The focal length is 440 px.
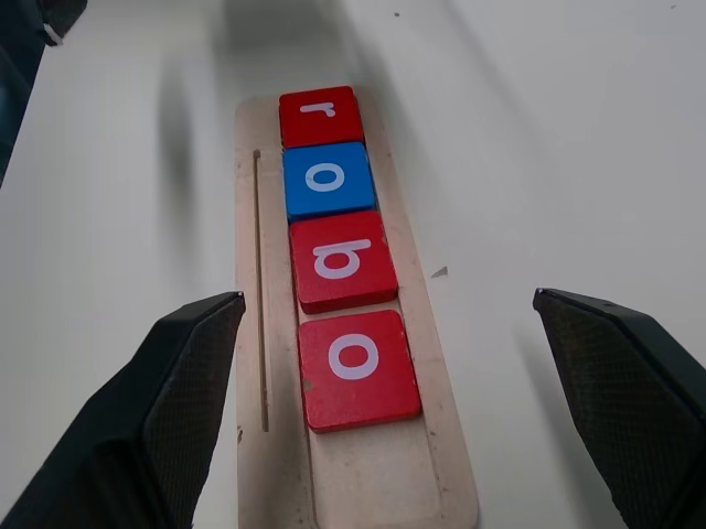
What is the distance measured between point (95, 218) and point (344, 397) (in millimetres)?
118

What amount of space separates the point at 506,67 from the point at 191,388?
0.193 m

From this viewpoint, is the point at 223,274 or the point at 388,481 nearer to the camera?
the point at 388,481

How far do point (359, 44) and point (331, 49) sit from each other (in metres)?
0.014

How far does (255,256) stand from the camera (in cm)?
14.7

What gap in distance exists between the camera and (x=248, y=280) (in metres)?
0.143

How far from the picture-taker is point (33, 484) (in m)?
0.052

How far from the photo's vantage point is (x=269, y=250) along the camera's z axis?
0.147 meters

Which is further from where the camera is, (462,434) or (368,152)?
(368,152)

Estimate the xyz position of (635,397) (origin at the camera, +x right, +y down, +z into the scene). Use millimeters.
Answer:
(47, 22, 70)

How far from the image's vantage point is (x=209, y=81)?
0.652 feet

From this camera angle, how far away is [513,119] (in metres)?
0.180

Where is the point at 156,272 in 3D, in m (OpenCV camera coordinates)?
(-0.066, 0.003, 0.150)

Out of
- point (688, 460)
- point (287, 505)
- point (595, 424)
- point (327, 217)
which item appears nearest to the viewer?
point (688, 460)

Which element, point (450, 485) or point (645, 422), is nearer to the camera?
point (645, 422)

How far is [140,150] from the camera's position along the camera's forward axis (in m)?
0.180

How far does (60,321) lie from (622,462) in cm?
15.9

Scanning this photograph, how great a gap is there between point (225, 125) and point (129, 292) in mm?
81

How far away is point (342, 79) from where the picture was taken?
7.69 inches

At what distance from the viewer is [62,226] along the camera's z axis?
16.2 cm

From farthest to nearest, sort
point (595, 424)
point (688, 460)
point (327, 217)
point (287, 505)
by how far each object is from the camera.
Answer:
point (327, 217), point (287, 505), point (595, 424), point (688, 460)

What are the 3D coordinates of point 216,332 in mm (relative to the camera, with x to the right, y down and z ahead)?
(-26, 13, 85)

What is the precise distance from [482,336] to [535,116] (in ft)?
0.341
